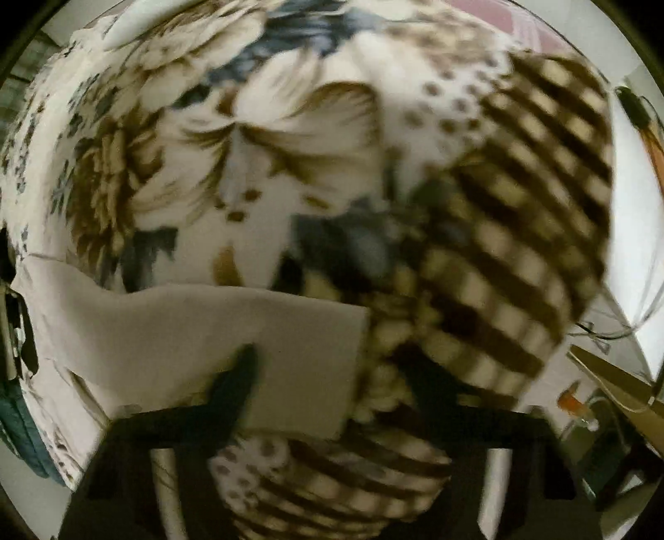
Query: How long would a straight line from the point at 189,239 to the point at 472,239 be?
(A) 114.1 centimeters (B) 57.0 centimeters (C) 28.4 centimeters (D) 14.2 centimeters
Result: D
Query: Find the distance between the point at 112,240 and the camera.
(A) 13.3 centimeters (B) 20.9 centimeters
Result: A
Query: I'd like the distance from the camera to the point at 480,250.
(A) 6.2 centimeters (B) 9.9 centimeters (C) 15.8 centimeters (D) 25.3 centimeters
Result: B
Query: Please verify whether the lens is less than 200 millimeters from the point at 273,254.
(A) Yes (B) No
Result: A
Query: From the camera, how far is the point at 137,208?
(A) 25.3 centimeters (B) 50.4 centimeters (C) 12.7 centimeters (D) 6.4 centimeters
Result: C
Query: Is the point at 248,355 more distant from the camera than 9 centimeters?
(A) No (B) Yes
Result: B
